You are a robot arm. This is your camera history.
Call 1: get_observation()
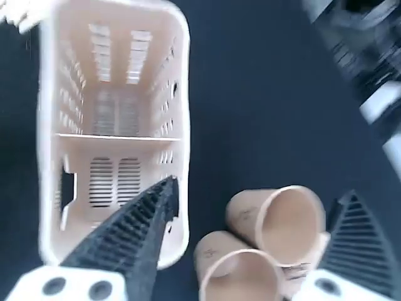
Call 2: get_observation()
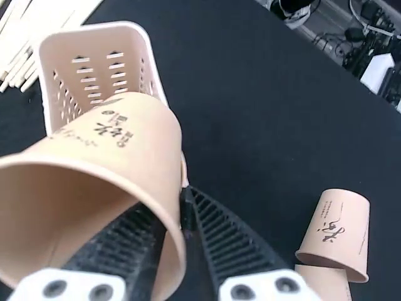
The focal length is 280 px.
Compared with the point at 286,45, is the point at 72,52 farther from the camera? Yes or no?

no

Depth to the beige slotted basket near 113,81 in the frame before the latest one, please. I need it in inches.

The beige slotted basket near 113,81 in the frame before the latest one sits about 11.7 inches away.

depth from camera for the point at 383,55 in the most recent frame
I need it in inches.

I'd say 41.4 inches.

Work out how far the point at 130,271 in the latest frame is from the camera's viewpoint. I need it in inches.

It's 3.3 inches away.

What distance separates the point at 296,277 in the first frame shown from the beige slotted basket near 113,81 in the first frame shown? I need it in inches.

Roughly 11.7 inches in a straight line.

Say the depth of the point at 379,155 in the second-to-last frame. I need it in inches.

Estimated at 17.1 inches.

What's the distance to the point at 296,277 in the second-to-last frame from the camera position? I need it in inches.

I'd say 12.9 inches.

